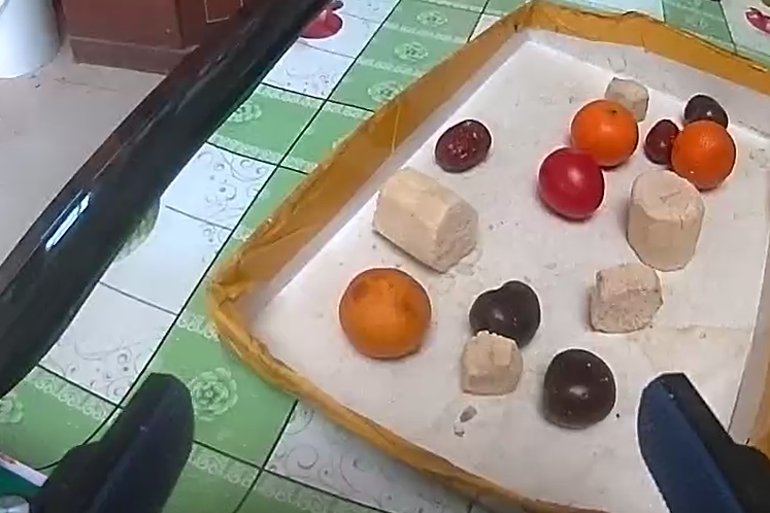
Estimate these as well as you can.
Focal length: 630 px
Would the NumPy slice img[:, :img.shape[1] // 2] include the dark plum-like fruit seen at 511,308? no
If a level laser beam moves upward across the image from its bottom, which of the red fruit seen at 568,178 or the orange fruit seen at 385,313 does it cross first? the orange fruit
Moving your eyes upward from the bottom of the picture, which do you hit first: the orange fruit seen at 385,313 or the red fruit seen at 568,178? the orange fruit
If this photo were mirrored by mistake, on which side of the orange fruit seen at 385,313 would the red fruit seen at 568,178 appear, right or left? left
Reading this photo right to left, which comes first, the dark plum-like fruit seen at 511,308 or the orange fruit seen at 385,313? the dark plum-like fruit
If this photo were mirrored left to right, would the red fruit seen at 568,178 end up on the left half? yes
